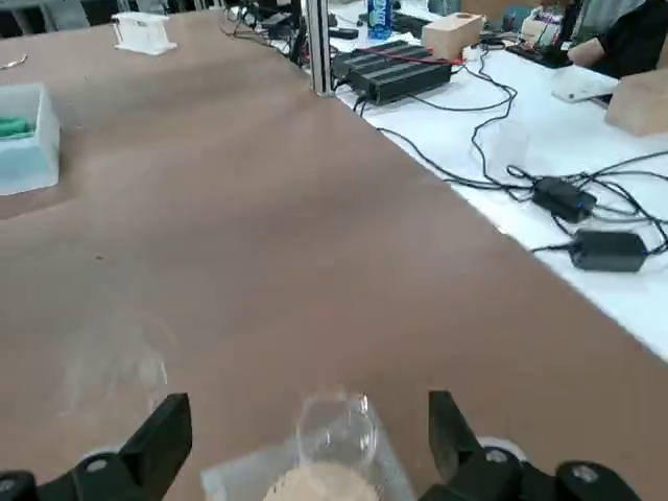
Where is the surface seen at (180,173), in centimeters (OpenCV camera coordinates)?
(-30.8, -15.6, 80.0)

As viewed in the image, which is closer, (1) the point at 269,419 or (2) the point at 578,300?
(1) the point at 269,419

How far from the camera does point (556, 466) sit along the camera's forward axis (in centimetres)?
38.2

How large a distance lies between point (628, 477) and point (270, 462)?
337 mm

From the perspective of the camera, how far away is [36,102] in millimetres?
918

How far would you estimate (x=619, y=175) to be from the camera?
0.722 metres

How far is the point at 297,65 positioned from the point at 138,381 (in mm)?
1046

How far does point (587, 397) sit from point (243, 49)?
1385 millimetres

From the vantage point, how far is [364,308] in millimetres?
532

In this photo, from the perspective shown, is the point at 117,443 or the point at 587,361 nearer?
the point at 117,443

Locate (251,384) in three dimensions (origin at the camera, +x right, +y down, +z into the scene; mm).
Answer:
(-96, 151, 460)

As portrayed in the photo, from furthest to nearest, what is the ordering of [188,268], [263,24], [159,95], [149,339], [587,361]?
1. [263,24]
2. [159,95]
3. [188,268]
4. [149,339]
5. [587,361]

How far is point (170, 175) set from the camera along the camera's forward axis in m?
0.795

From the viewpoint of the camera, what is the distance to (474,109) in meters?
0.951

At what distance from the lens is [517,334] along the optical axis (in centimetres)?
49.1

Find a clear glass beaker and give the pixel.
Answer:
(337, 427)

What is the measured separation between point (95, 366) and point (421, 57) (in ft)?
3.333

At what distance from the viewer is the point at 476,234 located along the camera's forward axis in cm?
62.6
